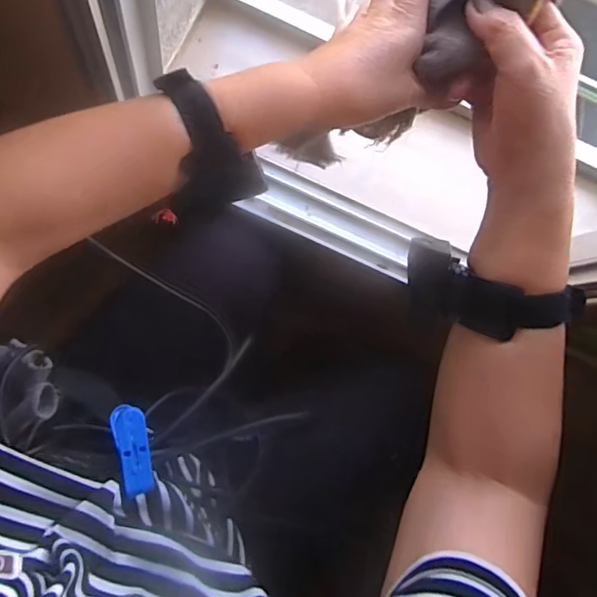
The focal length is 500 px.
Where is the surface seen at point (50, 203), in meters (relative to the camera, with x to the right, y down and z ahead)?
(-0.130, -0.050, 0.244)

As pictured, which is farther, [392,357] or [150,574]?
[392,357]

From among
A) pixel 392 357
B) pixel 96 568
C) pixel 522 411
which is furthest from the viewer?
pixel 392 357

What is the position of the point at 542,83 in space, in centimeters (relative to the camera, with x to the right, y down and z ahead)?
(14.1, -12.6, 28.2)

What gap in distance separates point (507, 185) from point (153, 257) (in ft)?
1.088

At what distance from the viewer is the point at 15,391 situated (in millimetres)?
393

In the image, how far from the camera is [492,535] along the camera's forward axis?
33.5cm

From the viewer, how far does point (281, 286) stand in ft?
1.795

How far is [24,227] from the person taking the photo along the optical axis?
24.5 cm

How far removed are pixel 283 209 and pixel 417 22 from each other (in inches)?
11.93

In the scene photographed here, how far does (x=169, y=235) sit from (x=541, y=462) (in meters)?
0.363

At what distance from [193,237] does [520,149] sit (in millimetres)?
321

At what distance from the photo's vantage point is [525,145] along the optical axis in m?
0.305

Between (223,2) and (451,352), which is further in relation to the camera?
(223,2)

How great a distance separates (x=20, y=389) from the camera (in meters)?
0.393

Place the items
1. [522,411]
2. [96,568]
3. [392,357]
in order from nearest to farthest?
[96,568] < [522,411] < [392,357]

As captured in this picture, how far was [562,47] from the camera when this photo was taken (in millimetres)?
290

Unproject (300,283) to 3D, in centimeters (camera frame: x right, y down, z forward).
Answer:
(0.1, -2.1, 54.9)

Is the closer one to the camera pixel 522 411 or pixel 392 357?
pixel 522 411

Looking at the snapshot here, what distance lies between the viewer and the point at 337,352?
55.8cm

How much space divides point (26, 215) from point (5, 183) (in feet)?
0.063

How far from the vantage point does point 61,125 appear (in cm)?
24.5

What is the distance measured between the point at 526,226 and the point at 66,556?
12.70 inches
